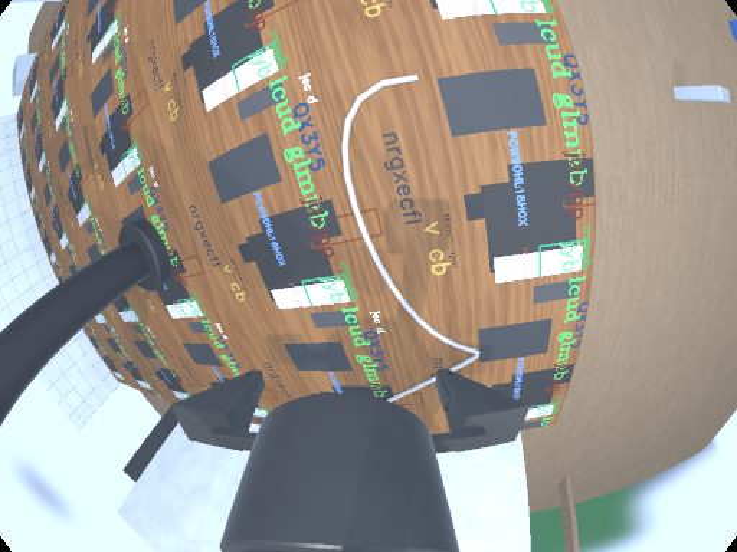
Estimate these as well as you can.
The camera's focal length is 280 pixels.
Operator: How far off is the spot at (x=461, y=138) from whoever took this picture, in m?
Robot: The camera sees the spot at (x=461, y=138) at a depth of 0.158 m.
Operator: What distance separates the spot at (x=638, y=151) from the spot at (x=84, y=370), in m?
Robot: A straight line from the spot at (x=638, y=151) to the spot at (x=84, y=370) would be 2.144 m long.
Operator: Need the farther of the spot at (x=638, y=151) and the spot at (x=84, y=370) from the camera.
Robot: Between the spot at (x=638, y=151) and the spot at (x=84, y=370), the more distant from the lens is the spot at (x=638, y=151).
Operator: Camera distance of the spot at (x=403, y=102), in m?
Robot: The depth at the spot at (x=403, y=102) is 0.155 m.
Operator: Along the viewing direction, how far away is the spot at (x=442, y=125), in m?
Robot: Relative to the camera, the spot at (x=442, y=125) sits at a depth of 0.157 m.
